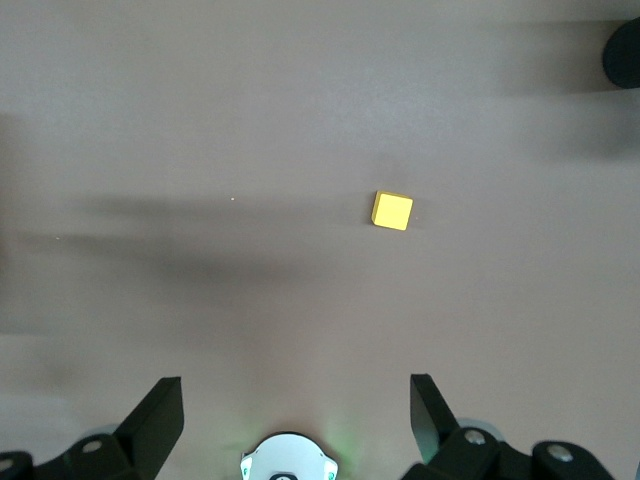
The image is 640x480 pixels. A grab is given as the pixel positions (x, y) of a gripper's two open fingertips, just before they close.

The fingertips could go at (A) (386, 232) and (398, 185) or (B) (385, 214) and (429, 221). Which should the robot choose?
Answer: A

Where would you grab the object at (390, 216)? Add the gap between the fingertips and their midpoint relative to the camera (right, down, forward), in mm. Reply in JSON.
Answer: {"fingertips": [[368, 205], [411, 213]], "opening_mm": 71, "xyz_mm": [108, -52, 617]}

